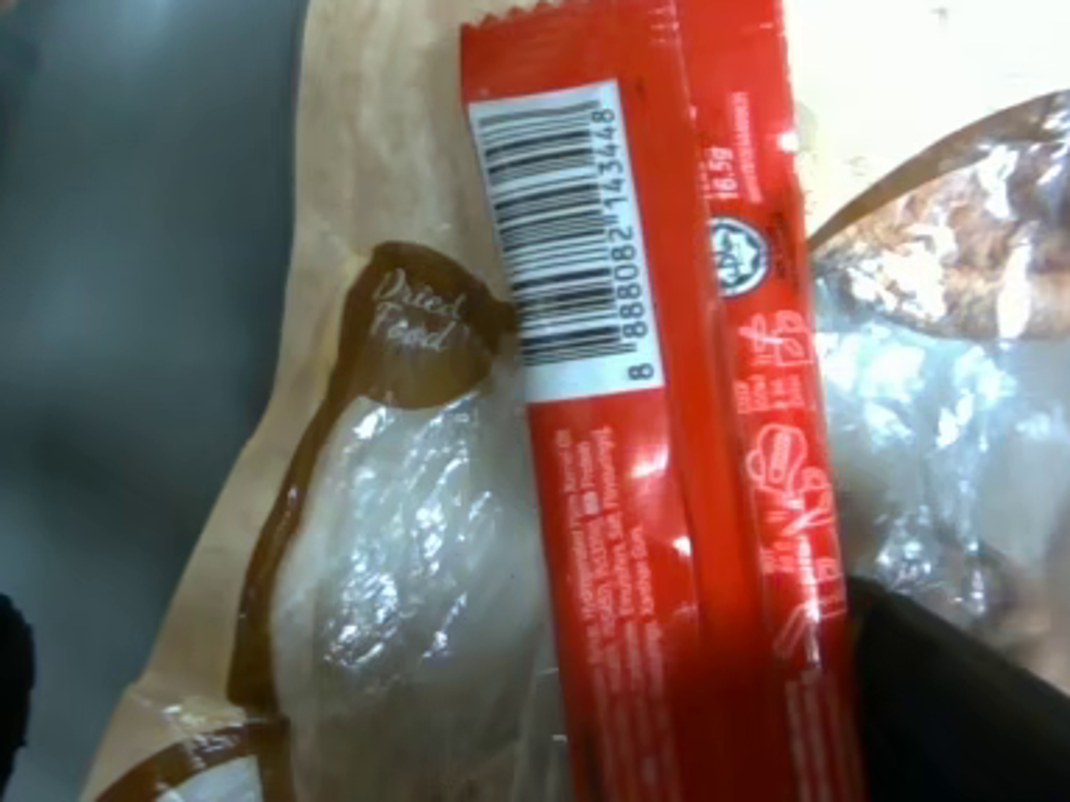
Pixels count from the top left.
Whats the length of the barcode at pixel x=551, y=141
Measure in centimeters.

Around 3 cm.

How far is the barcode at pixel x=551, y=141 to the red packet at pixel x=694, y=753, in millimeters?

Around 58 mm.

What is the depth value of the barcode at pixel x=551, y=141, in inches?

Around 3 in.

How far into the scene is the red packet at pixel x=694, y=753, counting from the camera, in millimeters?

Around 83 mm.

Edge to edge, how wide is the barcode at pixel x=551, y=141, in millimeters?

Around 13 mm.

